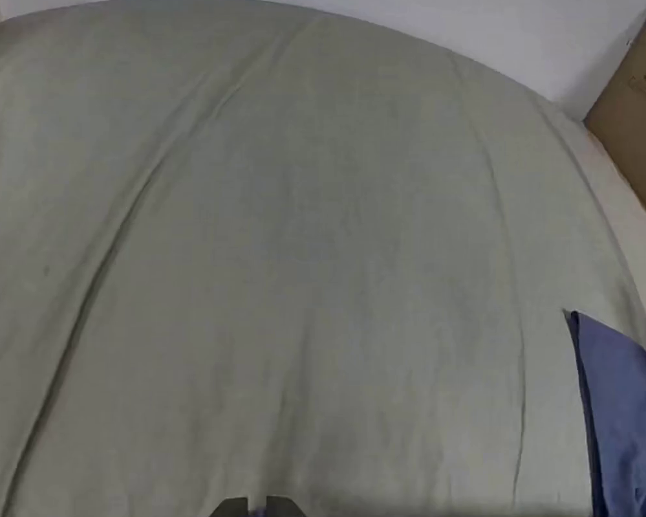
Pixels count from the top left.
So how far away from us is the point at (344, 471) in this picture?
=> 146 mm
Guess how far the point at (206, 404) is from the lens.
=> 148 mm
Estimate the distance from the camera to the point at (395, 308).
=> 213 mm
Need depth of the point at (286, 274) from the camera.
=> 207 mm
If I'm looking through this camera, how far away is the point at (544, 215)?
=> 357 mm
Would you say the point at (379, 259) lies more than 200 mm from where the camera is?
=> Yes
